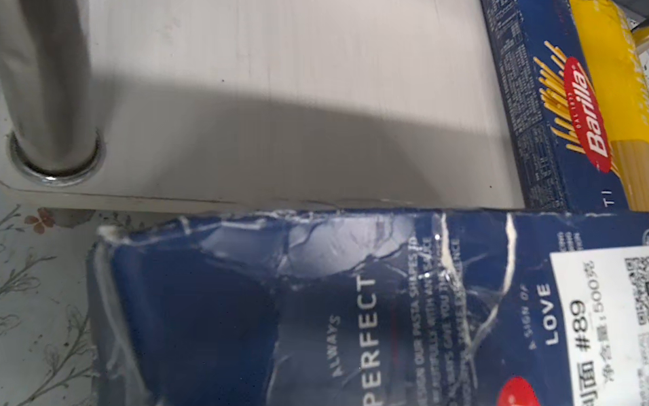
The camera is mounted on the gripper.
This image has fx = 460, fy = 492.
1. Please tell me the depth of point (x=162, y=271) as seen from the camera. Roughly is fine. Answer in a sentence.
From the viewpoint of this photo, point (x=162, y=271) is 10 centimeters away.
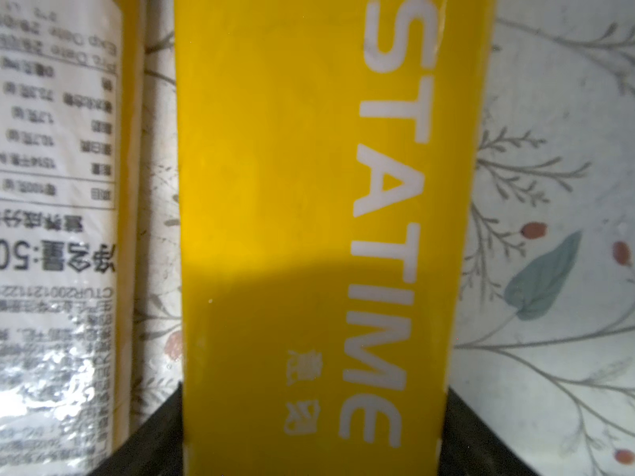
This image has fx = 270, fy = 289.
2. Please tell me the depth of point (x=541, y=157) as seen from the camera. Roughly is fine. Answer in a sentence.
From the viewpoint of this photo, point (x=541, y=157) is 9 centimeters away.
